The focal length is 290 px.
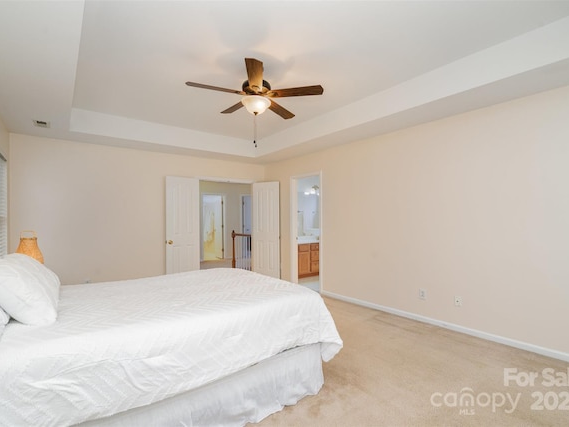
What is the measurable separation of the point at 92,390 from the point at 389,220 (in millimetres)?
3523

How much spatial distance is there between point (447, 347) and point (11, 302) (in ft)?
11.0

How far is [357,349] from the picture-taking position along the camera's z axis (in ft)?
9.24

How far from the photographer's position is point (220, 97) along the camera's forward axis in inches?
136

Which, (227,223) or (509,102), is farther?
(227,223)

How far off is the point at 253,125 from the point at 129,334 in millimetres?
3602

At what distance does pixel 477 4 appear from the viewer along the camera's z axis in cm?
197

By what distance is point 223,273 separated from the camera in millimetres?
2900

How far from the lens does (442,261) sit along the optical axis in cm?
339

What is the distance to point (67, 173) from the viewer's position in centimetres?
415

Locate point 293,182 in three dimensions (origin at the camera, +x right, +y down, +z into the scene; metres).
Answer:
(0.17, -0.58, 5.48)

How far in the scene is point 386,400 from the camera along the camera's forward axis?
6.66 ft

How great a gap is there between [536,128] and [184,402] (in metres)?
3.60

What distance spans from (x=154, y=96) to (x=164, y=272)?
2.79 meters

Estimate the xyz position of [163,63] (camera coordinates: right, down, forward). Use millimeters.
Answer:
(-1104, -1369, 2684)

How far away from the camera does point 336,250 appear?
469 cm

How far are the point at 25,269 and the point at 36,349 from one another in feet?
2.07

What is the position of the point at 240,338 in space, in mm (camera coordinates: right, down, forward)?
(-268, 765, 1793)

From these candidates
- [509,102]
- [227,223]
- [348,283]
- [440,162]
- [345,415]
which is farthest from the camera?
[227,223]

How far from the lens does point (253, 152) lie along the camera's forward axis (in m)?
5.38

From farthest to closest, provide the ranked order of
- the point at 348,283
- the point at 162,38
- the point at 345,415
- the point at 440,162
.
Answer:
1. the point at 348,283
2. the point at 440,162
3. the point at 162,38
4. the point at 345,415
